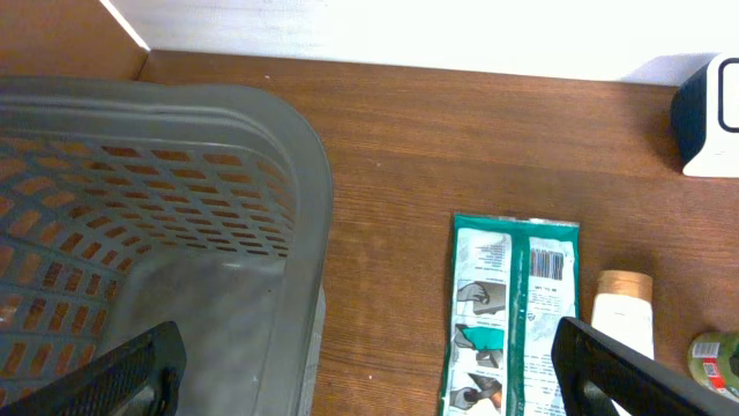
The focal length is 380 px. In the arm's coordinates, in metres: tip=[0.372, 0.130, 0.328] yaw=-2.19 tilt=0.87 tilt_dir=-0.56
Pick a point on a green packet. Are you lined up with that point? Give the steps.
Green packet: pixel (514, 254)
Spot straight below the gripper: (390, 364)
Gap right in the image ≈ 0.142 m
Gap up in the image ≈ 0.116 m
Image right, in the arm's axes = (cos(yaw), sin(yaw)) = (cos(-2.19), sin(-2.19)) = (-0.580, -0.814)
Image up, in the arm's axes = (-sin(yaw), cos(yaw)) = (0.814, -0.580)
Move = gap right · image right + gap up · image up = 0.142 · (-0.580, -0.814) + 0.116 · (0.814, -0.580) = (0.012, -0.183) m
Target = tip + move = (0.372, 0.130) + (0.012, -0.183) = (0.384, -0.053) m
Distance to move = √(0.012² + (-0.183)²) = 0.183 m
Lined up (within 0.02 m)? 0.183 ≥ 0.02, so no
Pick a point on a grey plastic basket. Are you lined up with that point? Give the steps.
Grey plastic basket: pixel (165, 179)
Spot straight below the gripper: (390, 364)
Gap right in the image ≈ -0.156 m
Gap up in the image ≈ 0.117 m
Image right, in the arm's axes = (cos(yaw), sin(yaw)) = (cos(-2.19), sin(-2.19)) = (-0.580, -0.814)
Image up, in the arm's axes = (-sin(yaw), cos(yaw)) = (0.814, -0.580)
Move = gap right · image right + gap up · image up = -0.156 · (-0.580, -0.814) + 0.117 · (0.814, -0.580) = (0.186, 0.059) m
Target = tip + move = (0.372, 0.130) + (0.186, 0.059) = (0.558, 0.189) m
Distance to move = √(0.186² + 0.059²) = 0.195 m
Lined up (within 0.02 m)? 0.195 ≥ 0.02, so no
